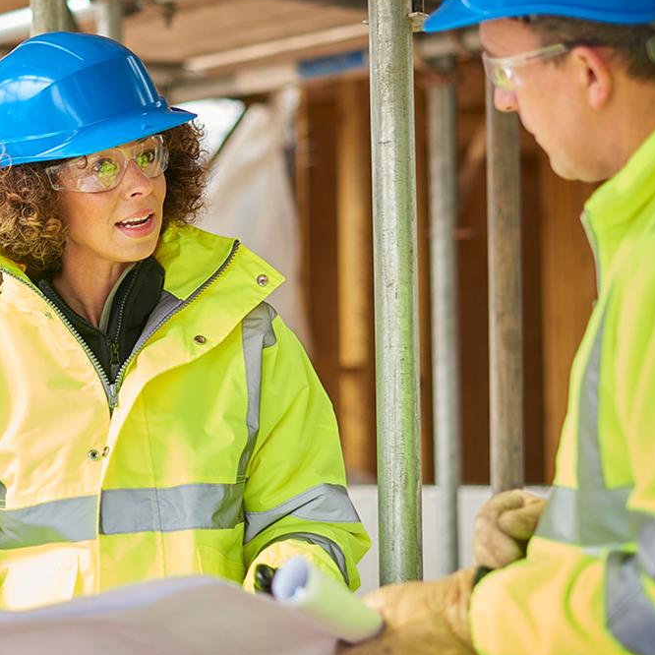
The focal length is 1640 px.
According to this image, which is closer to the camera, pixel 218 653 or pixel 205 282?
pixel 218 653

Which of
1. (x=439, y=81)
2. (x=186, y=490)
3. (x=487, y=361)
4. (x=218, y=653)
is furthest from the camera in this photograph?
(x=487, y=361)

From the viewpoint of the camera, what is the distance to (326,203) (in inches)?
337

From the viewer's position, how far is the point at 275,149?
791 cm

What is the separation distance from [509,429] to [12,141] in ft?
7.81

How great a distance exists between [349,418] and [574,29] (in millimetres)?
6631

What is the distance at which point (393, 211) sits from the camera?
2.50m

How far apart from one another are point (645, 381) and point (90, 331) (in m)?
1.27

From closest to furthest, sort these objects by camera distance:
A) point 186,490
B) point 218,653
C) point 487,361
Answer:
point 218,653, point 186,490, point 487,361

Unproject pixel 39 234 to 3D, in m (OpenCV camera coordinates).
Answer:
(-0.47, -0.15, 2.66)

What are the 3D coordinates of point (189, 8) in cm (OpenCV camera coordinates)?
(-49, -114, 584)

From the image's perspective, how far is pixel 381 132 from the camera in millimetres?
2515

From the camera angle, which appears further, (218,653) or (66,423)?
(66,423)

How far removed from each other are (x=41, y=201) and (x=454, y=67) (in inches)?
137

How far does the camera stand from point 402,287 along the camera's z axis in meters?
2.50

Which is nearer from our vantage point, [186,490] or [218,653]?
[218,653]

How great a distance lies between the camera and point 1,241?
2.69 meters

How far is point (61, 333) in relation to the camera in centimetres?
258

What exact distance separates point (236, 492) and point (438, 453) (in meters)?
3.18

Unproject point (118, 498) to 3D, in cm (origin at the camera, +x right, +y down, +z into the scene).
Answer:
(-32, 26, 248)

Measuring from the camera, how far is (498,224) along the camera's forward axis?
16.1 feet

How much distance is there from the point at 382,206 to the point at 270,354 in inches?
12.4

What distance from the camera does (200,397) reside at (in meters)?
2.57
